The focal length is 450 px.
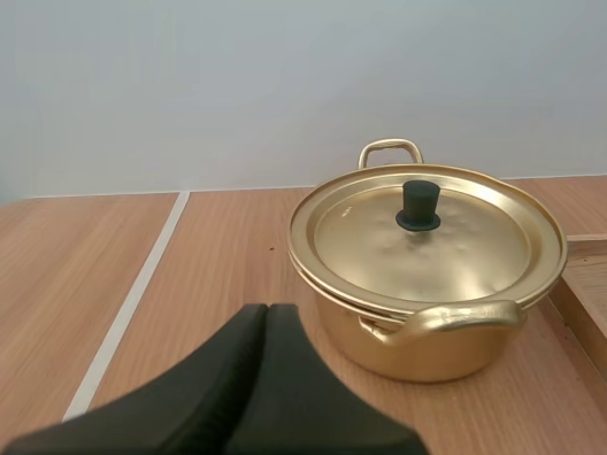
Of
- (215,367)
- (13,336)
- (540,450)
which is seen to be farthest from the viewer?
(13,336)

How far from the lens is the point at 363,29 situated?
40.7cm

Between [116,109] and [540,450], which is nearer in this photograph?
[540,450]

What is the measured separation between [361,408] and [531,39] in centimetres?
44.8

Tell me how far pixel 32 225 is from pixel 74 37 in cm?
19.2

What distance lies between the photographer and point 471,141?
0.46m

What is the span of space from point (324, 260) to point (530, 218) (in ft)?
0.44

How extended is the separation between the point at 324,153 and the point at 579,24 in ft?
0.89

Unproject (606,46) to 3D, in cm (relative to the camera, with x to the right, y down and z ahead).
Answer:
(29.0, -17.3, 40.8)

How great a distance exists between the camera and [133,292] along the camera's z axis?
0.36 meters

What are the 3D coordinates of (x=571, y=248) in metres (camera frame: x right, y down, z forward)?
(0.211, 0.017, 0.343)

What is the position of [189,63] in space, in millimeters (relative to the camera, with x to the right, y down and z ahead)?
(-110, -158, 429)

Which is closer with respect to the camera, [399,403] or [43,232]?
[399,403]

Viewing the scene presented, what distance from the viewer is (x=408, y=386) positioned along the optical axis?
0.881 feet

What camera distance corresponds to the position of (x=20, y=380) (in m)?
0.29

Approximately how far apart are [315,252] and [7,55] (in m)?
0.38

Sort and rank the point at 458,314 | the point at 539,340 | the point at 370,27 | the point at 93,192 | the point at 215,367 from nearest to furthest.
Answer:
1. the point at 215,367
2. the point at 458,314
3. the point at 539,340
4. the point at 370,27
5. the point at 93,192

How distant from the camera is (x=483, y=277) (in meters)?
0.24

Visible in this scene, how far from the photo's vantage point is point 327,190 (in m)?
0.33

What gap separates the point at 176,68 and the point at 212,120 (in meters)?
0.06

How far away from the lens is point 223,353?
8.9 centimetres

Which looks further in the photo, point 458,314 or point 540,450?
point 540,450

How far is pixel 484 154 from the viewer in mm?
471
